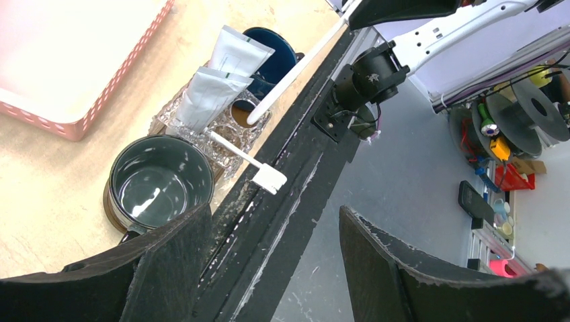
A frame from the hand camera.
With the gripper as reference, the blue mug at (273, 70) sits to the left.
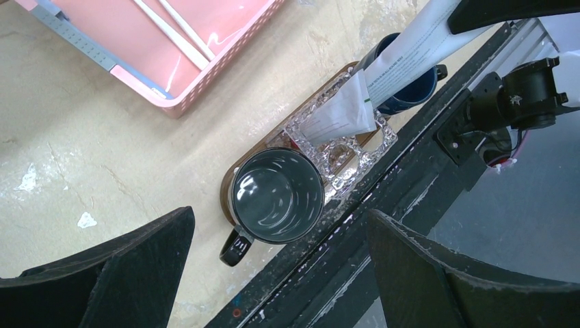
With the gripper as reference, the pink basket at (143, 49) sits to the left.
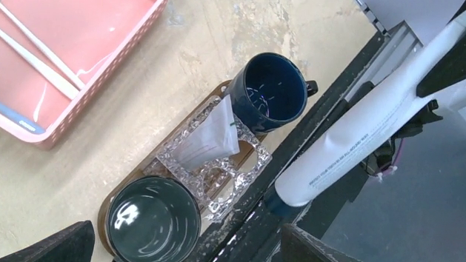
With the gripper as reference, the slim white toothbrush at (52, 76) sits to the left.
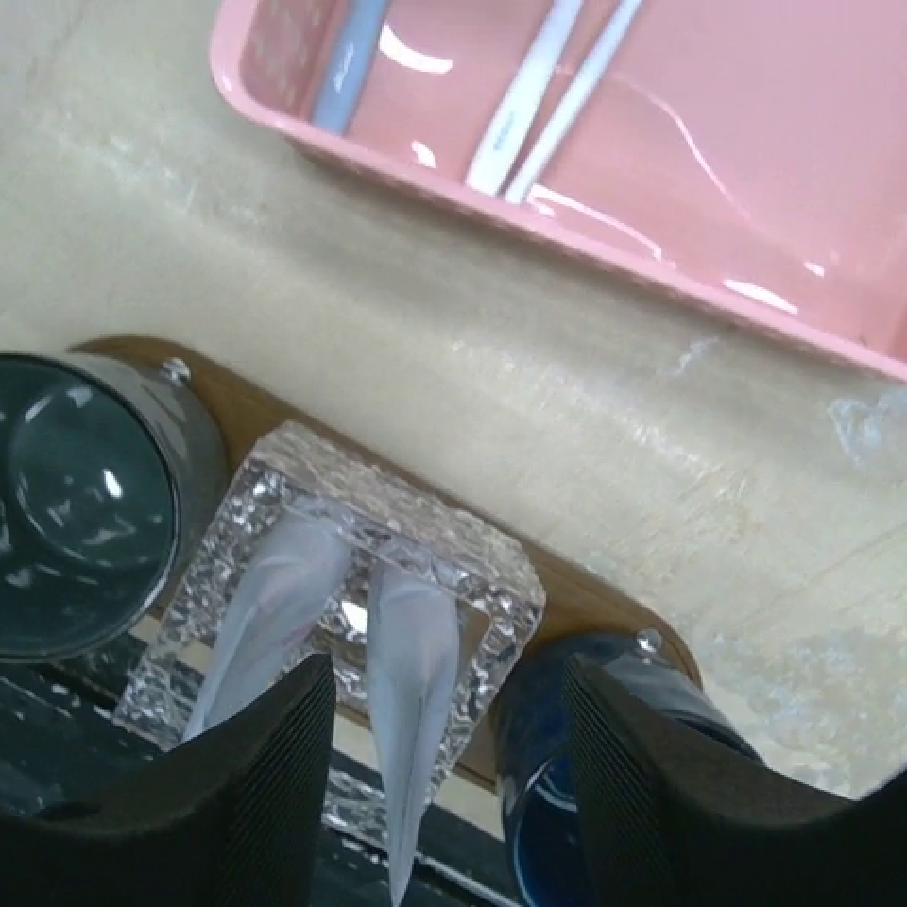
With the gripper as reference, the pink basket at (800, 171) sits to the right.
